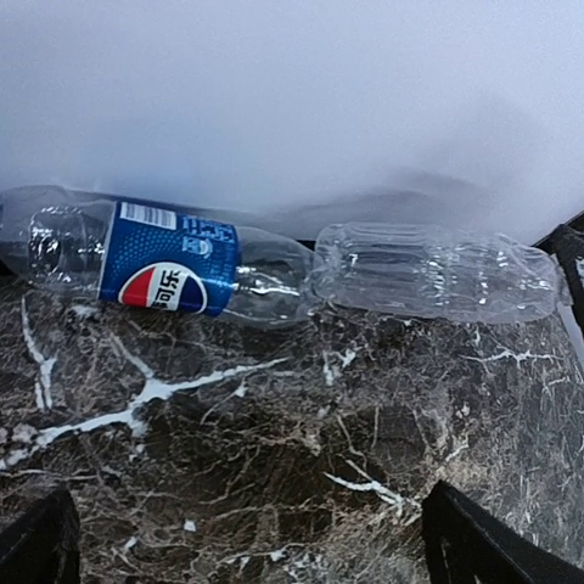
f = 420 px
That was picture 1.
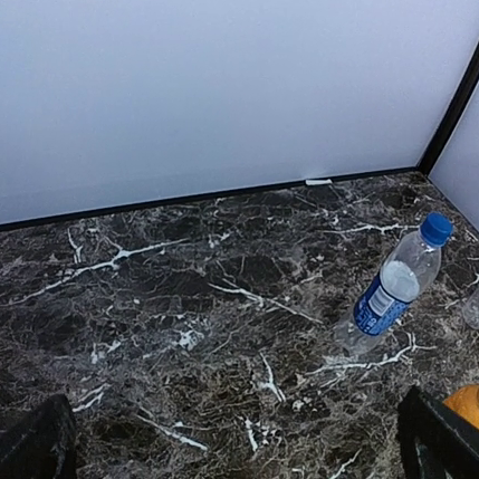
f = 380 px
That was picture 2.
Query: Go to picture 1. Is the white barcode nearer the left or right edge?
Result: left
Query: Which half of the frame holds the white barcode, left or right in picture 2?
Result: right
